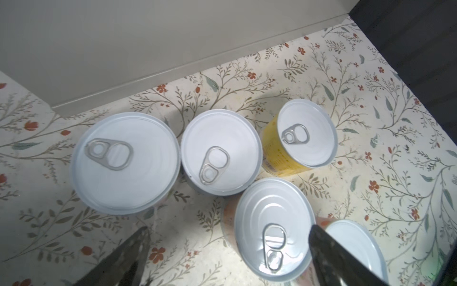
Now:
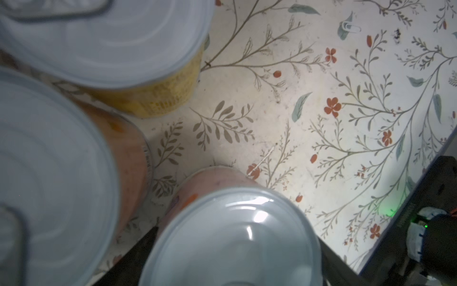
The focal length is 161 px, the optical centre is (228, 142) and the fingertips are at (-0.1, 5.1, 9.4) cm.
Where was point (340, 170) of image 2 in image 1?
[385, 230]
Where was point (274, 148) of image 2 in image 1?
[341, 205]
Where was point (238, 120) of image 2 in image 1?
[321, 185]
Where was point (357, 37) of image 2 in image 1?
[382, 147]
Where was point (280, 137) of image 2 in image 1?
[344, 199]
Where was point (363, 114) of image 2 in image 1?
[394, 194]
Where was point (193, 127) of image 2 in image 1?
[299, 185]
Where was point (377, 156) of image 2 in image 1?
[411, 226]
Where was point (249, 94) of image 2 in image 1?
[326, 171]
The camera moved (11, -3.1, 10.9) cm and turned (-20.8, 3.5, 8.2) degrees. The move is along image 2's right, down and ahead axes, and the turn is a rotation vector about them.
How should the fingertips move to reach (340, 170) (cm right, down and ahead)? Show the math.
In image 1: (385, 230)
Lens distortion: small, but non-square pixels can throw off triangulation
Estimated depth ≈ 15.5 cm
Right of the camera ≈ 10.7 cm
Down from the camera ≈ 2.5 cm
From the fingertips = (right, down, depth) - fingertips = (10.7, 2.5, 15.5) - (-0.1, 5.1, 9.4) = (10.8, -2.6, 6.1) cm
Between the fingers? no
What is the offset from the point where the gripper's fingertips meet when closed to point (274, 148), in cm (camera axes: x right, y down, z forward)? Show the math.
In image 1: (341, 205)
Lens distortion: small
With the camera's turn undone = (341, 205) rotated by (20.8, -3.5, -8.2) degrees = (325, 128)
Disparity in x = 325 - 274 = 51 px
Pixels from centre = 325 - 228 = 97 px
Depth = (focal length * move right - pixels from centre * move ahead) / disparity = (161 * 11 - 97 * 10.9) / 51 = (1771 - 1057.3) / 51 = 713.7 / 51 = 14.0 cm
Right of the camera = (x - centre x) * depth / focal length = (274 - 228) * 14.0 / 161 = 4.0 cm
Down from the camera = (y - centre y) * depth / focal length = (148 - 142) * 14.0 / 161 = 0.5 cm
From the fingertips = (right, down, depth) - fingertips = (4.0, 0.5, 14.0) - (-0.1, 5.1, 9.4) = (4.1, -4.6, 4.6) cm
Between the fingers? no
